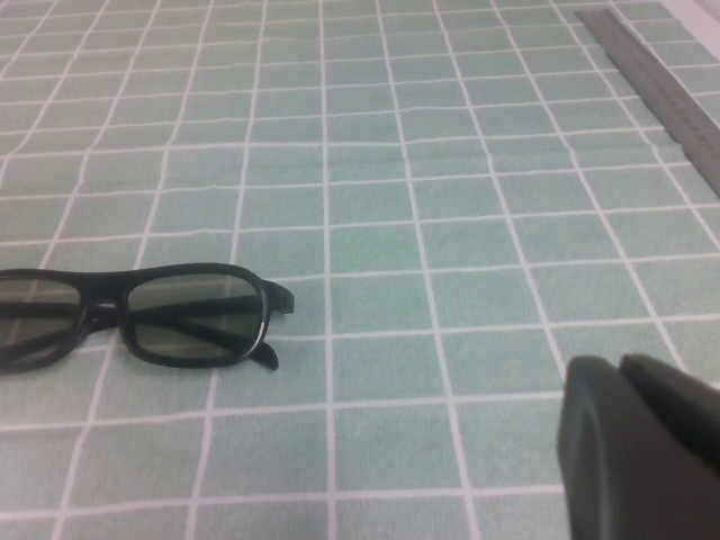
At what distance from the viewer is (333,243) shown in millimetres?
371

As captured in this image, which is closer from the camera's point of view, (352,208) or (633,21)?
(352,208)

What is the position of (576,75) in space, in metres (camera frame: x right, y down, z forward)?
(0.161, -0.154, 0.505)

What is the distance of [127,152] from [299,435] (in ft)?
0.853

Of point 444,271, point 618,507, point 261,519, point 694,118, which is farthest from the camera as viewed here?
point 694,118

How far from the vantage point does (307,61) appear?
543 mm

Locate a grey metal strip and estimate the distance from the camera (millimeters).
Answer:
[664,91], 481 millimeters

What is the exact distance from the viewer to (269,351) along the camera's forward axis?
312 mm

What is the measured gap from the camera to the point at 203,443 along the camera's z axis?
27.8cm

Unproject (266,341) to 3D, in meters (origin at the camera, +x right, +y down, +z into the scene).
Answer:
(-0.043, 0.026, 0.318)

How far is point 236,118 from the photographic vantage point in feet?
1.570

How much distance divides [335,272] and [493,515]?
0.494 ft

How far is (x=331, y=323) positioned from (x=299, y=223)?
83 mm

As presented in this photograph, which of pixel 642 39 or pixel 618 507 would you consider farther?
pixel 642 39

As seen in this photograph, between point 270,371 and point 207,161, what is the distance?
187 mm

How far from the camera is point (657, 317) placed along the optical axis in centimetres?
32.0

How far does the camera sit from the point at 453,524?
0.247 metres

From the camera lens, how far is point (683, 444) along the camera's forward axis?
8.4 cm
